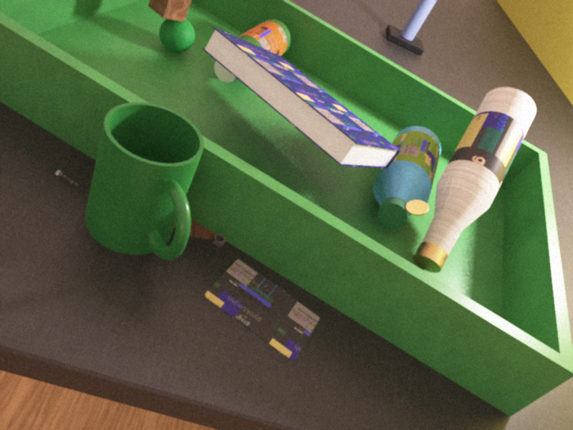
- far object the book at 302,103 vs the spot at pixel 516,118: the spot at pixel 516,118
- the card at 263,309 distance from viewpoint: 15.9 in
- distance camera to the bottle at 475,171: 20.5 in
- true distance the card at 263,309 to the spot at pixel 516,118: 14.1 in
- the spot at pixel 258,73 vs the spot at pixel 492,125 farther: the spot at pixel 492,125
